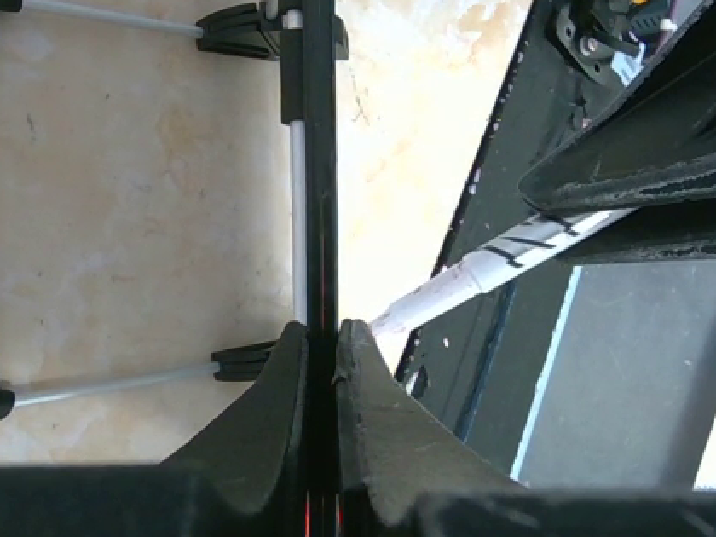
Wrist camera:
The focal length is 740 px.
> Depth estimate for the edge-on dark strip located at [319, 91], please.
12.9 cm, roughly.
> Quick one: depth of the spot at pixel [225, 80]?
32.9 cm, roughly.
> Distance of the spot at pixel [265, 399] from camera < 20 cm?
yes
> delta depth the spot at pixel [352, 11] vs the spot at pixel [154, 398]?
It's 6.8 cm farther away.
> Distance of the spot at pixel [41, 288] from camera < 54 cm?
yes
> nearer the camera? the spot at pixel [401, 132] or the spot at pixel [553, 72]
Should be the spot at pixel [401, 132].
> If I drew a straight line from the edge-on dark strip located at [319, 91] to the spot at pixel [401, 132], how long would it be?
It comes to 28.4 cm.
